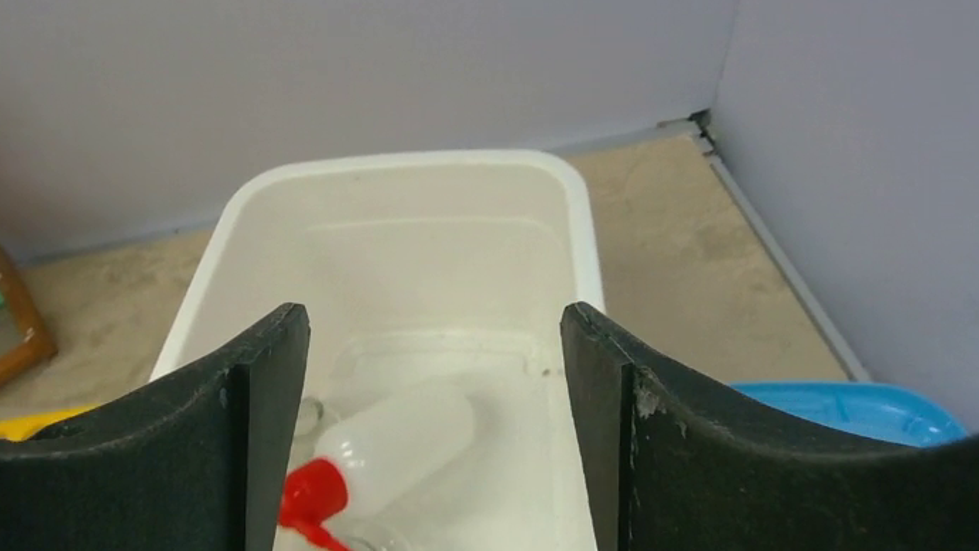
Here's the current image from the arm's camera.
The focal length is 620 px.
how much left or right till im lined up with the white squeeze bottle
Around 3.5 centimeters left.
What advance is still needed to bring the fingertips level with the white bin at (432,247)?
Around 19.9 centimeters forward.
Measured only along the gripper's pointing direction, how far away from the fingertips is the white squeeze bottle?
Close to 5.9 centimeters.
